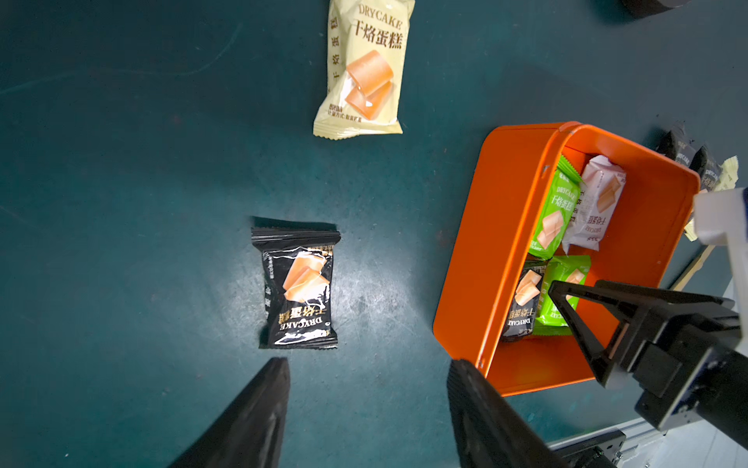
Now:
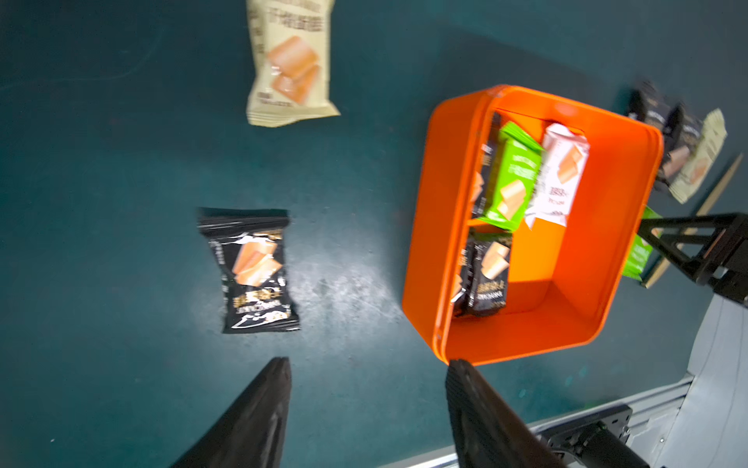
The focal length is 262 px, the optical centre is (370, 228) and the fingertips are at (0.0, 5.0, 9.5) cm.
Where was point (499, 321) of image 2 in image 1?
[523, 346]
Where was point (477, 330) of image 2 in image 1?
[505, 356]
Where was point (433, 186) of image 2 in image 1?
[484, 211]
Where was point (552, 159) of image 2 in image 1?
[592, 189]
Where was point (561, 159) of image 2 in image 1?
[602, 189]
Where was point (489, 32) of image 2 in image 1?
[547, 64]
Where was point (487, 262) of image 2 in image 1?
[521, 289]
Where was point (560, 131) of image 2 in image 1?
[602, 162]
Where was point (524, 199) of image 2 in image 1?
[561, 229]
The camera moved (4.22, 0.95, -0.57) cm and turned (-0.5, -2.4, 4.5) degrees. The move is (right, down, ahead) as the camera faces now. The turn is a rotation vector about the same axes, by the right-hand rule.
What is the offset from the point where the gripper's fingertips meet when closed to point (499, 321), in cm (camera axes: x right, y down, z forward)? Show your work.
Same point in image 1: (523, 346)
Lens distortion: small
Corrected for the turn = (523, 346) rotated by (0.5, 2.4, -4.5) degrees = (546, 333)
Disparity in x = 546 - 499 = 47 px
Pixels from centre = 546 - 370 = 176 px
Depth = (focal length · move right - pixels from centre · move ahead) / disparity = (262 · 4.22 - 176 · (-0.57)) / 47 = (1105.64 - (-100.32)) / 47 = 1205.96 / 47 = 25.7 cm
Right of the camera ≈ 12.6 cm
Down from the camera ≈ 8.6 cm
From the fingertips = (right, down, depth) - fingertips = (12.6, 8.6, 25.7) - (0.0, 5.0, 9.5) = (12.6, 3.6, 16.2) cm
Between the fingers? no
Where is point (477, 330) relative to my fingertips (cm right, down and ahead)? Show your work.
Same point in image 1: (505, 356)
Lens distortion: small
Corrected for the turn = (505, 356) rotated by (0.5, 2.4, -4.5) degrees = (528, 345)
Disparity in x = 528 - 477 = 51 px
Pixels from centre = 528 - 370 = 158 px
Depth = (focal length · move right - pixels from centre · move ahead) / disparity = (262 · 4.22 - 158 · (-0.57)) / 51 = (1105.64 - (-90.06)) / 51 = 1195.7 / 51 = 23.4 cm
Right of the camera ≈ 9.5 cm
Down from the camera ≈ 8.6 cm
From the fingertips = (right, down, depth) - fingertips = (9.5, 8.6, 23.4) - (0.0, 5.0, 9.5) = (9.5, 3.6, 13.9) cm
Between the fingers? no
